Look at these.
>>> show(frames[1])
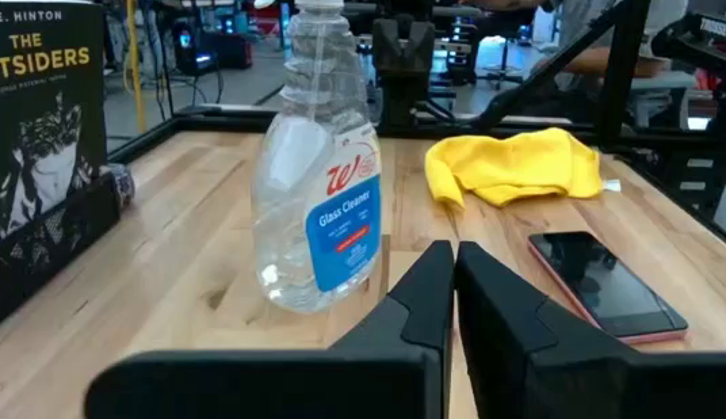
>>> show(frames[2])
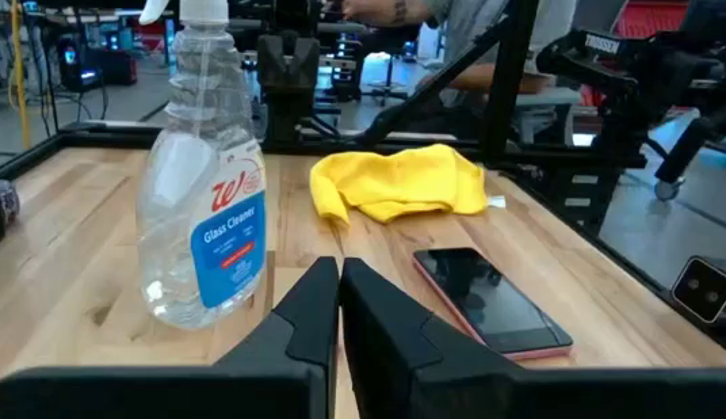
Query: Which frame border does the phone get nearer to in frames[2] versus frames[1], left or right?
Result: left
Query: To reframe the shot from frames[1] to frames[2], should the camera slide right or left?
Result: right
